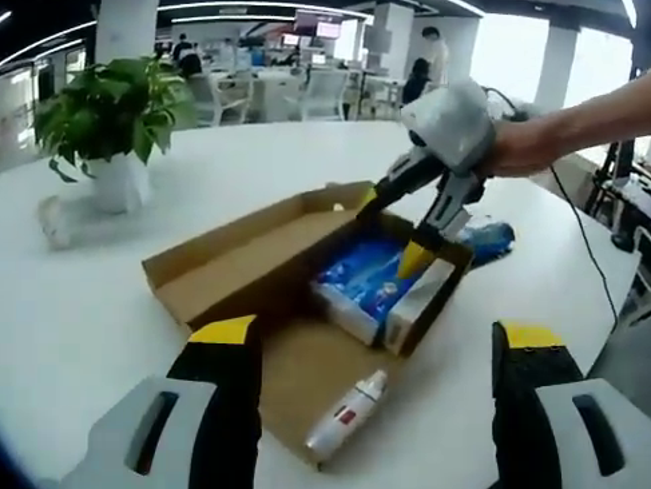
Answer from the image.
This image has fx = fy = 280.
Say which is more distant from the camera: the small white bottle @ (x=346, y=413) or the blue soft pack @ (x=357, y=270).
The blue soft pack is the more distant one.
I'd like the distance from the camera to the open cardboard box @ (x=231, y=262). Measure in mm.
Estimated at 346 millimeters.
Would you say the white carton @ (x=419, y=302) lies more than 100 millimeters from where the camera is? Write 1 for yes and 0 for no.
1
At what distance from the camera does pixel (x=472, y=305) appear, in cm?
About 35.6 centimeters.
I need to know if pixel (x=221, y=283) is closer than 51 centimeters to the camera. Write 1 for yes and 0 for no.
1
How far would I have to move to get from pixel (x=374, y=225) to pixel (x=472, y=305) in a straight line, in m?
Just about 0.182 meters.
